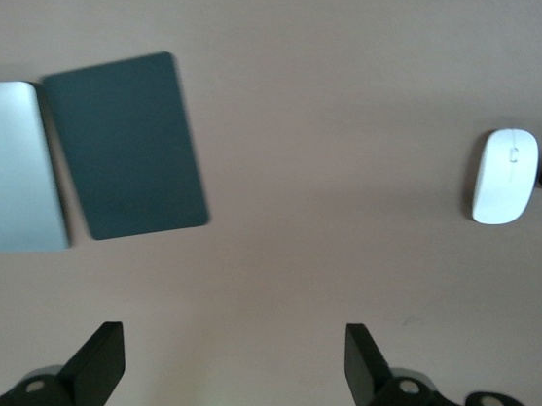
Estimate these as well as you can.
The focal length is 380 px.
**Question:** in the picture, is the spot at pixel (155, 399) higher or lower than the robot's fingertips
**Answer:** In the picture, the spot at pixel (155, 399) appears lower than the robot's fingertips.

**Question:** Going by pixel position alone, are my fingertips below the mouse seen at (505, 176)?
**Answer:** Yes.

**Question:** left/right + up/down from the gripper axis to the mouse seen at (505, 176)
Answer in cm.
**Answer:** You'd move 28.5 cm right and 6.8 cm up.

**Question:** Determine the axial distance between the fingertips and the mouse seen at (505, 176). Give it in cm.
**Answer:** 25.9 cm forward.

